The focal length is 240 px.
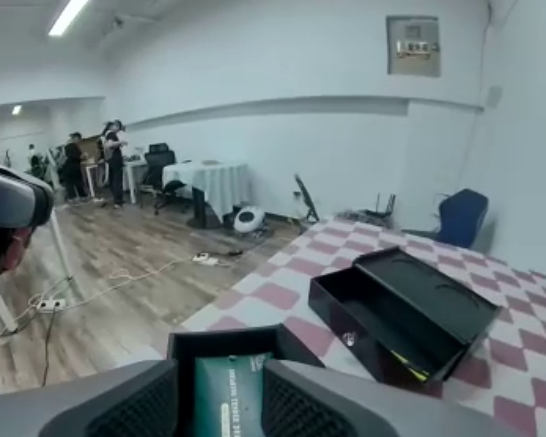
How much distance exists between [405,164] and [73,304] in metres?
3.08

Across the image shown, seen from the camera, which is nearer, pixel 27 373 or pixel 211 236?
pixel 27 373

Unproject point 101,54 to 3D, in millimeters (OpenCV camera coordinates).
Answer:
(-3109, -3352, 3405)

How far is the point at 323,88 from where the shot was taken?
7.515 feet

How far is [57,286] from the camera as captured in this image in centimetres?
143.4

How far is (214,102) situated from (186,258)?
6.701ft

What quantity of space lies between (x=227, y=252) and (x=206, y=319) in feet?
6.46

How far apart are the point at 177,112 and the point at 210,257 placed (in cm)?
234.9

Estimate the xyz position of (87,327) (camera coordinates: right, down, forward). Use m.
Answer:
(-1.177, 0.701, 1.127)

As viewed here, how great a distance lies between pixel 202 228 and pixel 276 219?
0.97m

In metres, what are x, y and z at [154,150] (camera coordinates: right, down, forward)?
(-1.870, -1.161, 3.497)

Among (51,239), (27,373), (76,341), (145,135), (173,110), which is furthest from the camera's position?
(145,135)

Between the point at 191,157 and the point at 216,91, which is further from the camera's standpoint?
the point at 191,157

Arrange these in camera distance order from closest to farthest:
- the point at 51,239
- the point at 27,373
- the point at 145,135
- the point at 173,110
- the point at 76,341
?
the point at 27,373
the point at 76,341
the point at 51,239
the point at 173,110
the point at 145,135

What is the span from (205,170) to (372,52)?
1.97 m

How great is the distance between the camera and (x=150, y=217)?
10.331 feet

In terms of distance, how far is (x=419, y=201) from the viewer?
2.19m

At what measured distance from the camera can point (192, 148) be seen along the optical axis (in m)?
3.38

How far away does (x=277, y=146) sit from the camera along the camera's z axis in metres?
2.79

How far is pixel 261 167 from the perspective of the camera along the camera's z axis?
2.97m

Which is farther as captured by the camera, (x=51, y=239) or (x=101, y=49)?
(x=101, y=49)

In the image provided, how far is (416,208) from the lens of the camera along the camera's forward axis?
2.22 metres

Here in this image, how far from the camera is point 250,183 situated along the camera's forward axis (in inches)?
123.07
